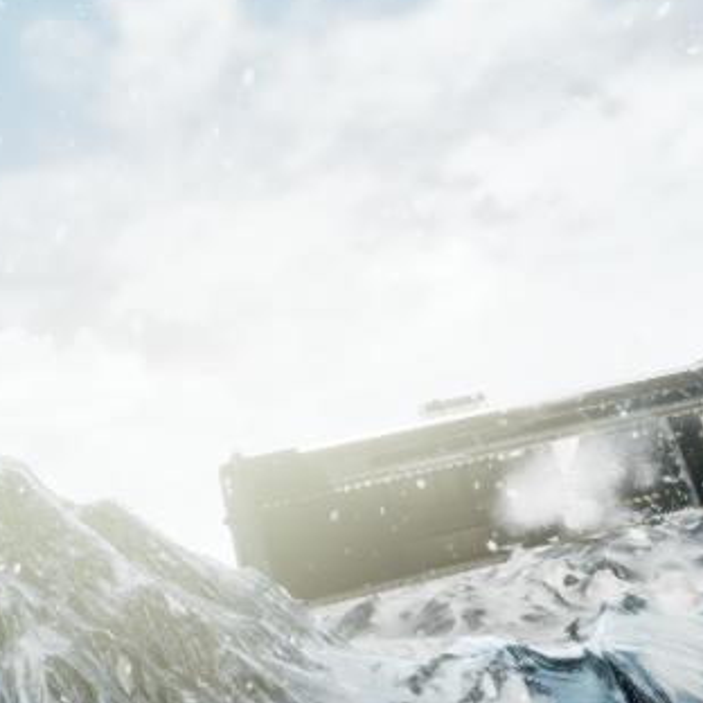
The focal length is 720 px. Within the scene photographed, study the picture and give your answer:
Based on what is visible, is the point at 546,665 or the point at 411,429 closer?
the point at 546,665

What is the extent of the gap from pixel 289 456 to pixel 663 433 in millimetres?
11013

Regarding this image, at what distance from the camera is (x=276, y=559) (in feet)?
64.5

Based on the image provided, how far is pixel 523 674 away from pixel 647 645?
1.19m

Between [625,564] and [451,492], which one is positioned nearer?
[625,564]

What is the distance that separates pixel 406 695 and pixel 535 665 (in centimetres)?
125

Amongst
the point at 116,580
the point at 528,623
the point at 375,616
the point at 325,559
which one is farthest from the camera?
the point at 325,559

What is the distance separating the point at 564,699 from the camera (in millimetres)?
6727

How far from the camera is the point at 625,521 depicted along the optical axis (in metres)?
22.8

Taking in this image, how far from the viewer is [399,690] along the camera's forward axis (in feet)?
22.9

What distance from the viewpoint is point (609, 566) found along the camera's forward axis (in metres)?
16.2

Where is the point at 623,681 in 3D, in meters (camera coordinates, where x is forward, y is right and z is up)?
(6.27, 2.13, -2.72)

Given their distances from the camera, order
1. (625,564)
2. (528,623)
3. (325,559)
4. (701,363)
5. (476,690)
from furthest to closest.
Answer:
1. (701,363)
2. (325,559)
3. (625,564)
4. (528,623)
5. (476,690)

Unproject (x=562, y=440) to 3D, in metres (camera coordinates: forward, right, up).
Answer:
(22.38, 5.86, -2.71)

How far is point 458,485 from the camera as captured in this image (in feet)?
71.1

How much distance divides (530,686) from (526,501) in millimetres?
15847

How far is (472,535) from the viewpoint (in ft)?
69.9

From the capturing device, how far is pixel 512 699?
6754 mm

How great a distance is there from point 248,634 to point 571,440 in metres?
16.7

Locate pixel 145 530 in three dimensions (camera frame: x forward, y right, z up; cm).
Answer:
(967, -292, -255)

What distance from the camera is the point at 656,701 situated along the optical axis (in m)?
5.73

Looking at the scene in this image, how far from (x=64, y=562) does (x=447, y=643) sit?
316 inches

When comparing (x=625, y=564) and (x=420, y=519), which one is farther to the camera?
(x=420, y=519)
